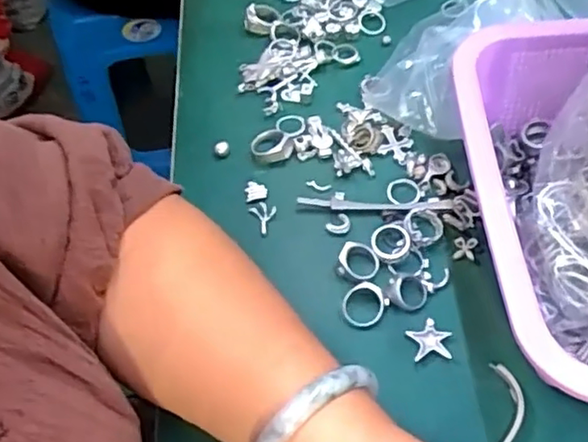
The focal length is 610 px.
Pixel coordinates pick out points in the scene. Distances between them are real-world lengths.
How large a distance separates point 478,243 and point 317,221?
0.099m

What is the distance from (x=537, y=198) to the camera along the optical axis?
30.4cm

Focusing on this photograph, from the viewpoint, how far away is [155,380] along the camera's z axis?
29.0 centimetres

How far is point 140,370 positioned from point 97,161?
100mm

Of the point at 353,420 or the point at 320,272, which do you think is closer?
the point at 353,420

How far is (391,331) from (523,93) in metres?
0.170

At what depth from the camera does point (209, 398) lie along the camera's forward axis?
0.898 ft

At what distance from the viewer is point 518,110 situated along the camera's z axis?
1.264ft

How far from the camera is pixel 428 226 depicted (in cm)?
37.3

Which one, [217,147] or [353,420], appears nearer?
[353,420]

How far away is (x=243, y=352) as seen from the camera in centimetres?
27.1

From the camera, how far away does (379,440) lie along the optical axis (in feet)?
0.787

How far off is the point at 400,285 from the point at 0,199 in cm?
21.5

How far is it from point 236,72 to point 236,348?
24.9 centimetres

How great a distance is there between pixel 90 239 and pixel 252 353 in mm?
87

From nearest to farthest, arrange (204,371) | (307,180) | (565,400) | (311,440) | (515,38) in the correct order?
(311,440)
(204,371)
(565,400)
(515,38)
(307,180)

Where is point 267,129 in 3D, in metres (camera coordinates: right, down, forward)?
(-0.019, -0.064, 0.424)

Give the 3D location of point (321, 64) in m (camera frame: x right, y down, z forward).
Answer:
(0.021, -0.117, 0.454)

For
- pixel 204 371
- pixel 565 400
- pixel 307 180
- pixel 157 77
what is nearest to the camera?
pixel 204 371

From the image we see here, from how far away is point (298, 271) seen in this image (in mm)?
364

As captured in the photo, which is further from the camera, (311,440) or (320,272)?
(320,272)

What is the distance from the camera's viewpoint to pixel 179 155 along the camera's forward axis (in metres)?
0.418

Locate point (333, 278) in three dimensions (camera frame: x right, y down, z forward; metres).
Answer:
(0.023, 0.034, 0.359)
